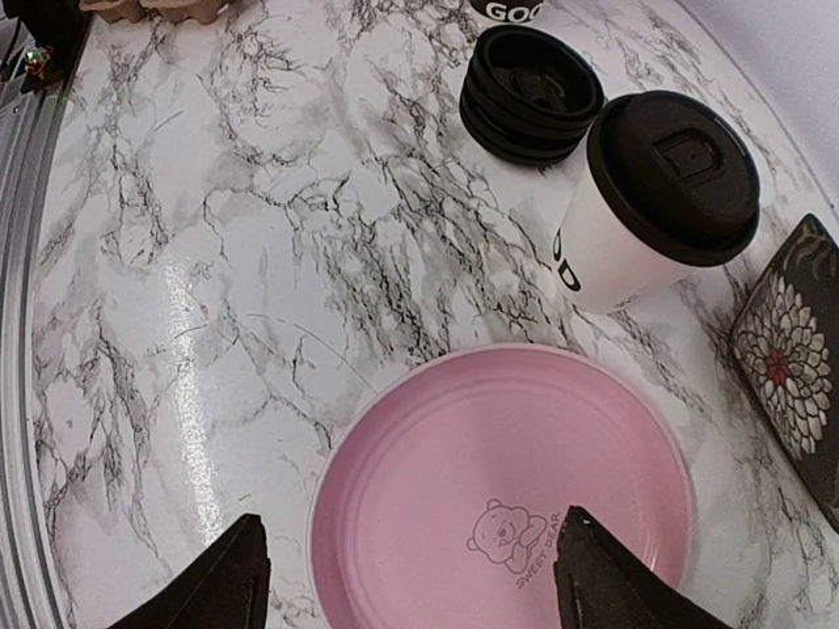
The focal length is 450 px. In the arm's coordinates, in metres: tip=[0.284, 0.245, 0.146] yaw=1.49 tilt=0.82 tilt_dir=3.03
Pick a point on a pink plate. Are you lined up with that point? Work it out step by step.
Pink plate: at (505, 486)
Going straight down, the gripper lands at: (401, 505)
Gap right in the picture ≈ 0.054 m
Gap up in the picture ≈ 0.008 m
Picture right, in the arm's axes = (cos(yaw), sin(yaw)) = (cos(1.49), sin(1.49)) = (0.081, 0.997)
Picture up, in the arm's axes = (-sin(yaw), cos(yaw)) = (-0.997, 0.081)
Move = gap right × picture right + gap up × picture up = 0.054 × (0.081, 0.997) + 0.008 × (-0.997, 0.081) = (-0.004, 0.054) m
Goal = tip + move = (0.284, 0.245) + (-0.004, 0.054) = (0.280, 0.299) m
Length of the move = √((-0.004)² + 0.054²) = 0.054 m
Lined up (within 0.02 m)? 0.054 ≥ 0.02, so no
